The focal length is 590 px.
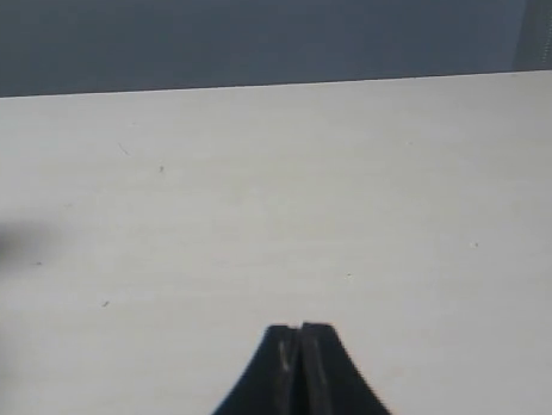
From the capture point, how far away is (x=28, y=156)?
0.555 meters

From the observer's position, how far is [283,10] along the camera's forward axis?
33.95 inches

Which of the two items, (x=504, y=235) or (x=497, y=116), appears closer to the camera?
(x=504, y=235)

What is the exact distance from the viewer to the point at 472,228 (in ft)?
1.432

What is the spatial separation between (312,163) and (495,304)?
8.38 inches

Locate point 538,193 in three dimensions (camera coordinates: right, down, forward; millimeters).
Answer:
(213, -11, 469)

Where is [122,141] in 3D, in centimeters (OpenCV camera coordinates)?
(-14.7, -6.3, 57.3)

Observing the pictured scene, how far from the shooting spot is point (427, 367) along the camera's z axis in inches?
13.06

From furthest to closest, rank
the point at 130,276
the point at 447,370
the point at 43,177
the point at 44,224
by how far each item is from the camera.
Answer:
the point at 43,177 → the point at 44,224 → the point at 130,276 → the point at 447,370

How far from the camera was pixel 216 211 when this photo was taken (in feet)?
1.538

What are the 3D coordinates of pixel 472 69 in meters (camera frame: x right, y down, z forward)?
(0.323, -0.226, 0.955)

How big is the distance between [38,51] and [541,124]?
0.677 m

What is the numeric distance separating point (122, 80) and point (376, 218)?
573 millimetres

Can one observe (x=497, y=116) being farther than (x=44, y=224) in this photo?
Yes

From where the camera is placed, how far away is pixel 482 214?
45.0cm

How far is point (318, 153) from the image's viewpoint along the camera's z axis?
53.9cm

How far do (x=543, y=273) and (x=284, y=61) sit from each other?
60.3cm

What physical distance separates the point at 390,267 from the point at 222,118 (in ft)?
0.911

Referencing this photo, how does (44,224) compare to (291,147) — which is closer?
(44,224)

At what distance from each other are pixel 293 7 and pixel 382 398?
67.5cm

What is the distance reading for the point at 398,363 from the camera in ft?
1.099

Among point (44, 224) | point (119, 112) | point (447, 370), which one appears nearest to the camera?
point (447, 370)

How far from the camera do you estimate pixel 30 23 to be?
83.5 centimetres
